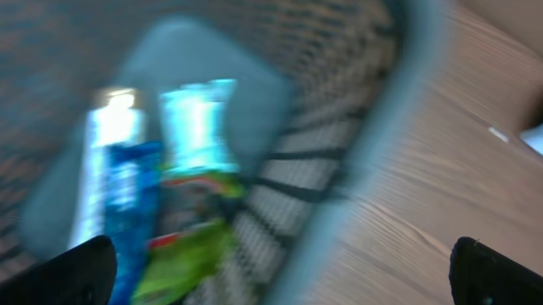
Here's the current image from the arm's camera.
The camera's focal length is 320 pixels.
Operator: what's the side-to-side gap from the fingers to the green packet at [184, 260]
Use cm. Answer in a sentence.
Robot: The arm's lateral step to align the jaws with the green packet at [184, 260] is 11.6 cm left.
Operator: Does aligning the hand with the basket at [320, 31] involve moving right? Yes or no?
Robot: Yes.
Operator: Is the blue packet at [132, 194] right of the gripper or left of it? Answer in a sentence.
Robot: Horizontally, the blue packet at [132, 194] is offset from the gripper to the left.
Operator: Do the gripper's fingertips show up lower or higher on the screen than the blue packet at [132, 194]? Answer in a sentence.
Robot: The gripper's fingertips are lower in the frame.
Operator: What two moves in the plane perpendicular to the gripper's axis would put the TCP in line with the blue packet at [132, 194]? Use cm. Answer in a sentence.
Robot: The alignment correction needed for the blue packet at [132, 194] in the tool frame is 17.7 cm left and 15.4 cm down.
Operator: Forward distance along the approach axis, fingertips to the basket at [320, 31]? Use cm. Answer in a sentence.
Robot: In the pointing direction, the distance still to close between the jaws and the basket at [320, 31] is 24.3 cm.
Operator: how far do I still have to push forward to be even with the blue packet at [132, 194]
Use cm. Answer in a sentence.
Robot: Along the tool axis, the blue packet at [132, 194] sits beyond the tool tip by 24.6 cm.
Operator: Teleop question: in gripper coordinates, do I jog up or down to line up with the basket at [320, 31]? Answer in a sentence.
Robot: For pointing at the basket at [320, 31], the required vertical shift in the end effector's frame is up.
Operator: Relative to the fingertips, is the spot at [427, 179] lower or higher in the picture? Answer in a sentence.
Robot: In the picture, the spot at [427, 179] appears higher than the fingertips.
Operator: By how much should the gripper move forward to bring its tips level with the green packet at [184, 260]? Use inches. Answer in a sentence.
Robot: Depth-wise, along the approach, the green packet at [184, 260] lies in front of the fingers by 8.5 in.
